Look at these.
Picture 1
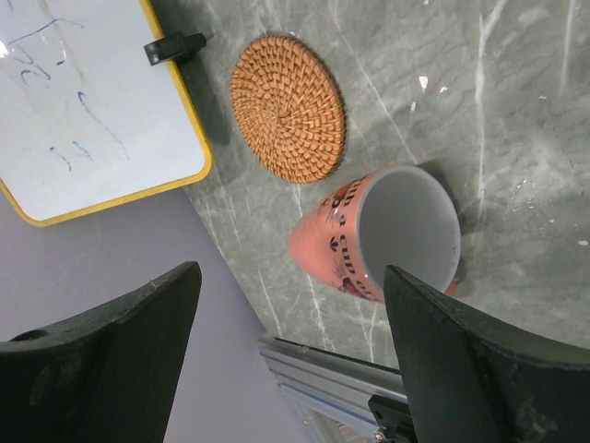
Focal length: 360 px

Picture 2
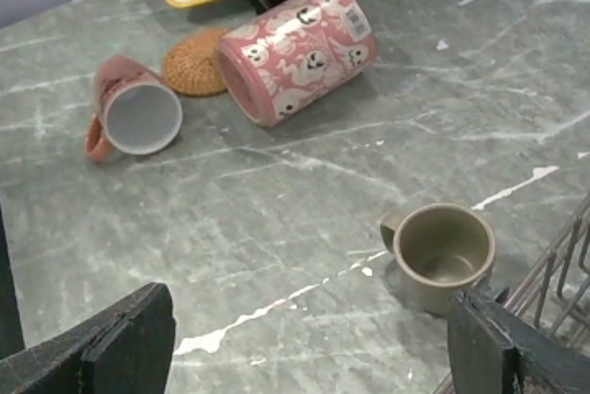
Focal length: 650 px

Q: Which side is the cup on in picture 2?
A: Left
